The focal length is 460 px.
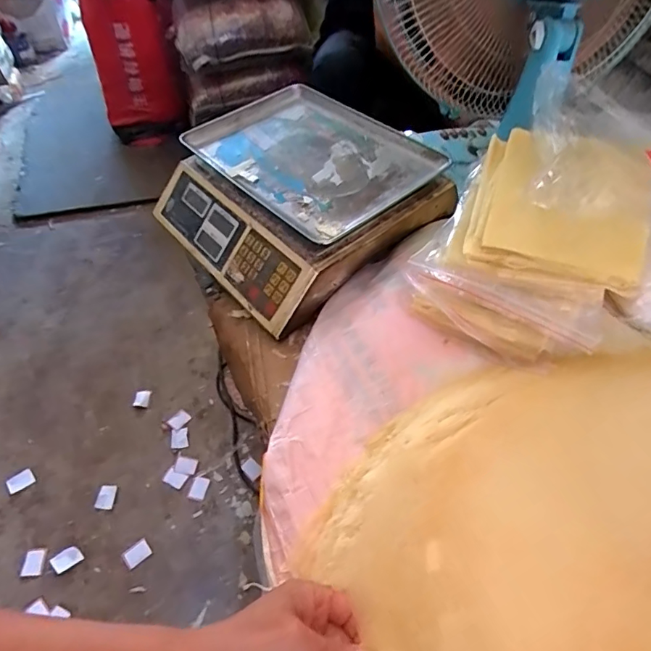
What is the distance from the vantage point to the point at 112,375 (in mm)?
1085

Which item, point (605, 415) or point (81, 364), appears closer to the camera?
point (605, 415)

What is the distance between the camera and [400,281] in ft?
1.819

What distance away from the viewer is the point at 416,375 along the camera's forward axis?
489mm

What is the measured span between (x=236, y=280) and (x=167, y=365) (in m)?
0.584

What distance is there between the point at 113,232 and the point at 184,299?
1.296ft

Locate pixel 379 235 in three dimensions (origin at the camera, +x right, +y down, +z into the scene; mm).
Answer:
(69, -115, 594)

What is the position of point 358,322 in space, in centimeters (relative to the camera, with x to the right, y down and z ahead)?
(3.8, -0.4, 53.5)

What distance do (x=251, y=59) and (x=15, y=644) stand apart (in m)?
1.544

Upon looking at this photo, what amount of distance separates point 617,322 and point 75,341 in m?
1.134

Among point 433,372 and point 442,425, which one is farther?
point 433,372

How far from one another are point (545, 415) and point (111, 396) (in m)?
0.931

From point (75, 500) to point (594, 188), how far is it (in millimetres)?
1011

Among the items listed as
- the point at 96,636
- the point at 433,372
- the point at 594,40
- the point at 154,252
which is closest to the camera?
the point at 96,636

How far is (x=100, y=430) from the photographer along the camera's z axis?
1003 mm

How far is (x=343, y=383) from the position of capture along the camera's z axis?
19.07 inches

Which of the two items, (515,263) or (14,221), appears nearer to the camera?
(515,263)

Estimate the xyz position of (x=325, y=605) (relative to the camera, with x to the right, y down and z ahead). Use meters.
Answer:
(0.000, 0.187, 0.310)

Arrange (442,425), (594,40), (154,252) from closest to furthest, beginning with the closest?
(442,425)
(594,40)
(154,252)

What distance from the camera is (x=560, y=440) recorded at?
1.326 ft

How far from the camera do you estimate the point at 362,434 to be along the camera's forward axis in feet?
1.465

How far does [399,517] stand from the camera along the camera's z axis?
1.161 ft

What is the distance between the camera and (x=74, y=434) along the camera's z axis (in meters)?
0.994
